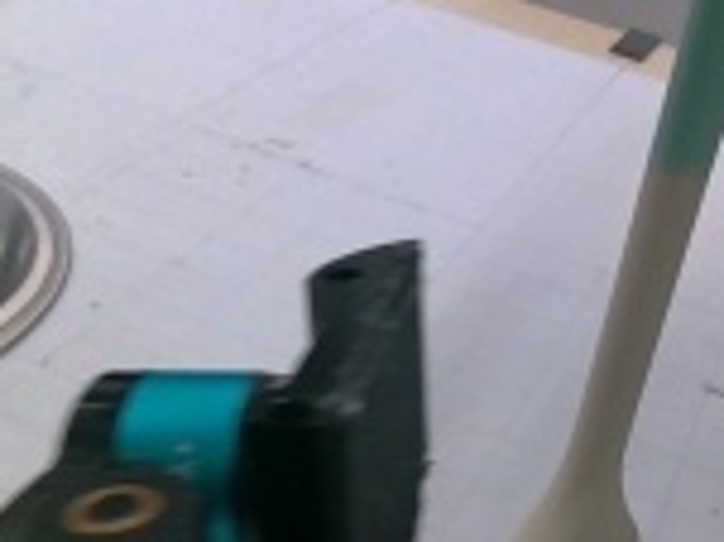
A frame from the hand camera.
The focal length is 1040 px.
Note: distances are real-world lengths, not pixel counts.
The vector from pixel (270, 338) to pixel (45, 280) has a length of 67 mm.
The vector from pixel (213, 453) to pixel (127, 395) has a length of 10 mm.
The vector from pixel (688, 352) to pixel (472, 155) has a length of 135 mm.
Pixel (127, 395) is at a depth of 86 mm.
